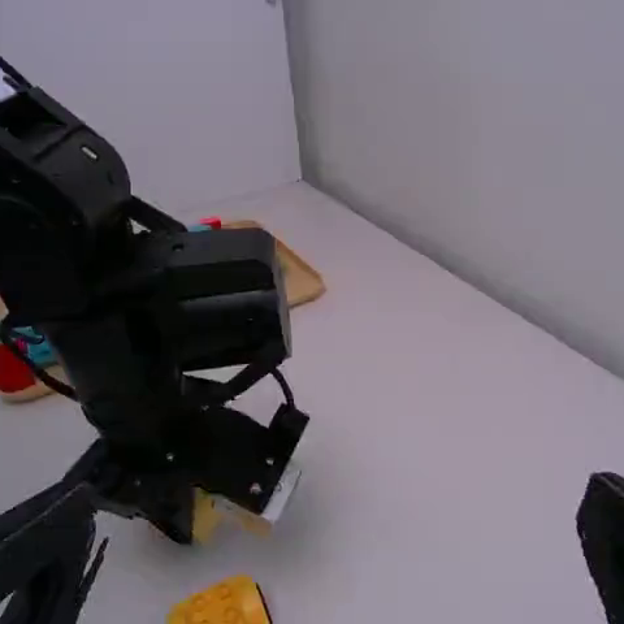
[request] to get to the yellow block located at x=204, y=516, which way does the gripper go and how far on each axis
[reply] Left: 0.097 m, down: 0.215 m and forward: 0.195 m
